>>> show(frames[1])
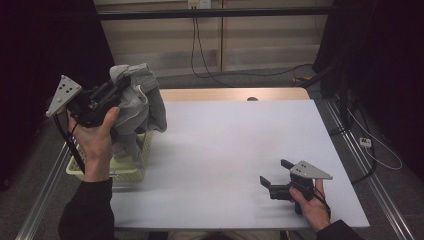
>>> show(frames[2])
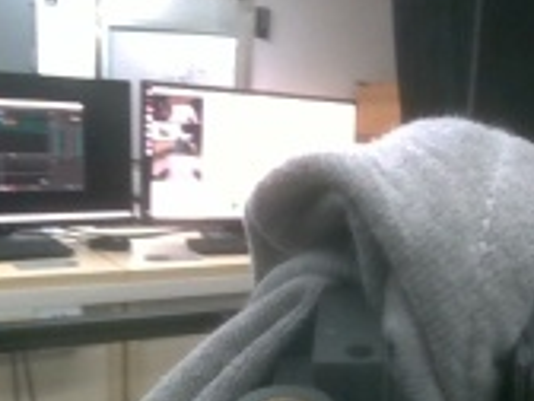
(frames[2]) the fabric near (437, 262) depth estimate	0.08m
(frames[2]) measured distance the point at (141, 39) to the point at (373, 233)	4.74m
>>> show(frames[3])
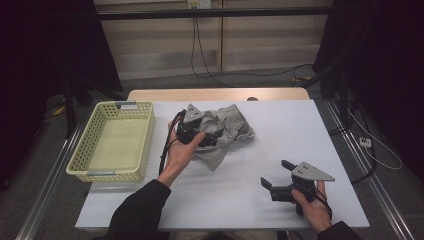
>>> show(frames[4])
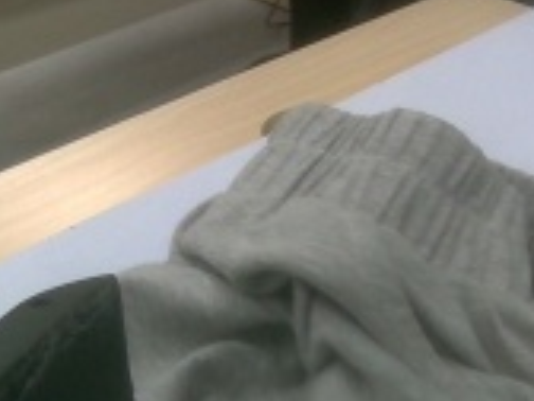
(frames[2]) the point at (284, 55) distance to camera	5.13m
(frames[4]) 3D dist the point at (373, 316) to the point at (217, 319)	0.04m
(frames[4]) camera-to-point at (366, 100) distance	0.40m
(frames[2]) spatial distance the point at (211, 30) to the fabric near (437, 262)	4.93m
